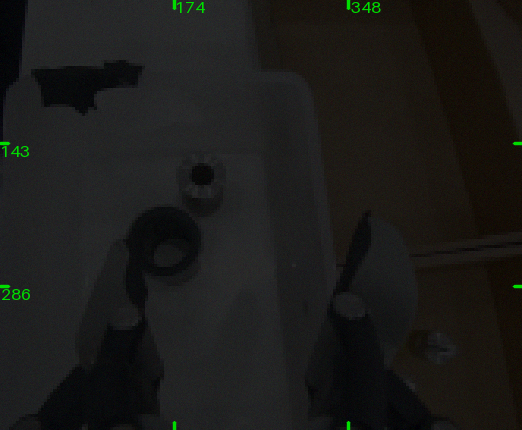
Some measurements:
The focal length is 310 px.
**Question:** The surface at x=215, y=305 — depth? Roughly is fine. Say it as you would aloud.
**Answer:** two hundred sixty-six millimetres

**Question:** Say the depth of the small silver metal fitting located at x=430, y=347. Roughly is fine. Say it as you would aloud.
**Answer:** two hundred thirty-eight millimetres

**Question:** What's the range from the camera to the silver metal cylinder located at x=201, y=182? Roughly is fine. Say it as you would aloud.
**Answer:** two hundred forty-six millimetres

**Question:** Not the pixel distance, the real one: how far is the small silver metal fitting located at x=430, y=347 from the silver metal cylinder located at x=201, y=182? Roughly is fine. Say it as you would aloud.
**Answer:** two hundred twenty-two millimetres

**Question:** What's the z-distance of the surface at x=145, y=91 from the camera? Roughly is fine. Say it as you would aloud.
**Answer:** two hundred thirteen millimetres

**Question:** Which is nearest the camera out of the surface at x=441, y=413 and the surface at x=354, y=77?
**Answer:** the surface at x=441, y=413

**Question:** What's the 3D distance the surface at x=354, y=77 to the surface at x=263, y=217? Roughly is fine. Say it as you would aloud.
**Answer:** one hundred eighty-eight millimetres

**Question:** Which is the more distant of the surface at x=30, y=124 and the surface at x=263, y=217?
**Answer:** the surface at x=263, y=217

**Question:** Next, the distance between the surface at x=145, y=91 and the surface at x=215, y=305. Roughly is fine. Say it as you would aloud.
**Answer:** one hundred seventy-five millimetres

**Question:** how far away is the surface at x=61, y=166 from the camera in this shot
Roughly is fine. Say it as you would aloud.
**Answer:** two hundred seventy-one millimetres

